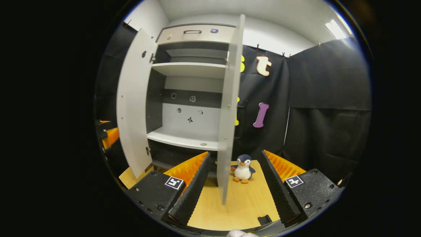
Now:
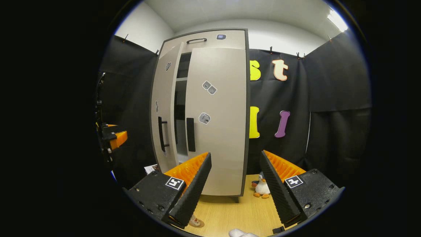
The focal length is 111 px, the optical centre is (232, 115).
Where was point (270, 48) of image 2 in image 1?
[257, 45]
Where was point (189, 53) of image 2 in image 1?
[184, 41]
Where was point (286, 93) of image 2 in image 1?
[267, 87]
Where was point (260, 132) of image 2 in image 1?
[239, 121]
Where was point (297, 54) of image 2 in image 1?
[283, 54]
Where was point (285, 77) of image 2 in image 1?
[267, 73]
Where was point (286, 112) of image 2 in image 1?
[264, 104]
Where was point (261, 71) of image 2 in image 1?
[245, 65]
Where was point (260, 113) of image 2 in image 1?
[240, 103]
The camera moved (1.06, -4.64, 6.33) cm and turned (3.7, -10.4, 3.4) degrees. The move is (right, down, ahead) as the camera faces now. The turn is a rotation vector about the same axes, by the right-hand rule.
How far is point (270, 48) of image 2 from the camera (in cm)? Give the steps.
Same point in image 1: (257, 45)
Lens distortion: too large to triangulate
Estimated depth ≈ 88.8 cm
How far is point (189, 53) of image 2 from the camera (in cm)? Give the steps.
Same point in image 1: (184, 41)
Lens distortion: too large to triangulate
Estimated depth ≈ 41.5 cm
